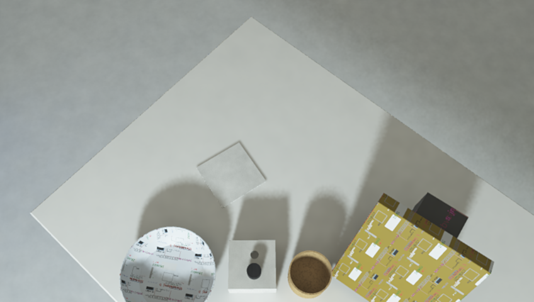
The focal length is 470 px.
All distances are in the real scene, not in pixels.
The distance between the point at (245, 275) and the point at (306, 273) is 0.094 m.
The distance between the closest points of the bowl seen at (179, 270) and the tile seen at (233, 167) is 0.066 m.
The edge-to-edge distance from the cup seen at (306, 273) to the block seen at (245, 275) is 0.017 m.
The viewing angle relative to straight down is 24 deg.
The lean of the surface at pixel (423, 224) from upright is 64 deg.
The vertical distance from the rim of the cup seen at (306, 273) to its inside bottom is 0.039 m.
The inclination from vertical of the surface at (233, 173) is 90 deg.
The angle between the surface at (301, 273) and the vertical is 90 deg.
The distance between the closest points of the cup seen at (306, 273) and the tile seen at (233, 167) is 0.131 m.
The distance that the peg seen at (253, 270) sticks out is 0.015 m.
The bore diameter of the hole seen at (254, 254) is 0.012 m.
